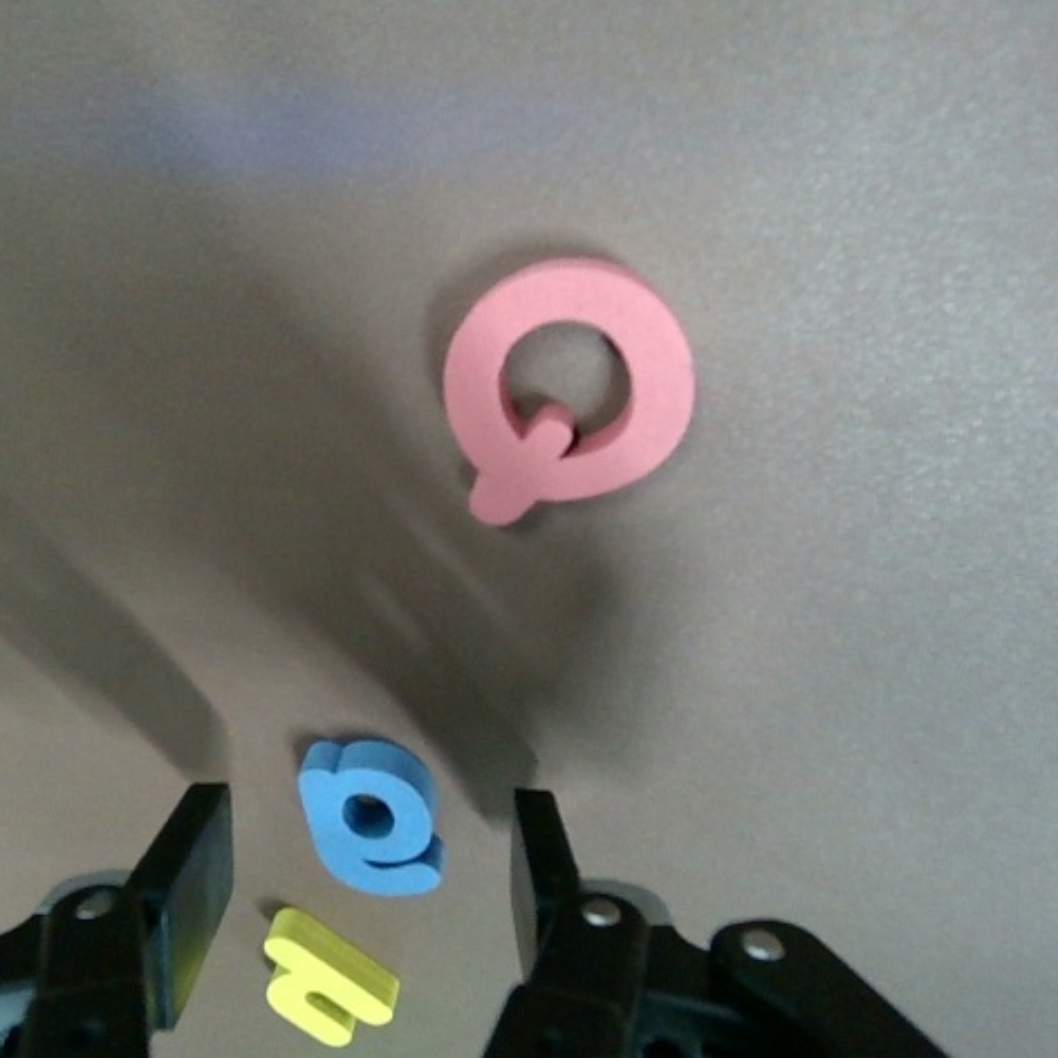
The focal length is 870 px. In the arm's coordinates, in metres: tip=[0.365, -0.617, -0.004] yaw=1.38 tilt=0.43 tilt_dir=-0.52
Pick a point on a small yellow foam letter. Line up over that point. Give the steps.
Small yellow foam letter: pixel (330, 989)
Spot straight below the gripper: (369, 858)
Offset right in the picture ~ -0.010 m
Offset up in the picture ~ -0.041 m
Picture right, in the arm's axes = (cos(yaw), sin(yaw)) = (cos(1.38), sin(1.38)) = (0.190, 0.982)
Picture up, in the arm's axes = (-sin(yaw), cos(yaw)) = (-0.982, 0.190)
Move = offset right * picture right + offset up * picture up = -0.010 * (0.190, 0.982) + (-0.041) * (-0.982, 0.190) = (0.038, -0.018) m
Goal = tip + move = (0.365, -0.617) + (0.038, -0.018) = (0.403, -0.635) m
Length of the move = sqrt(0.038**2 + (-0.018)**2) = 0.042 m
Lined up before moving (within 0.02 m)? 0.042 >= 0.02, so no
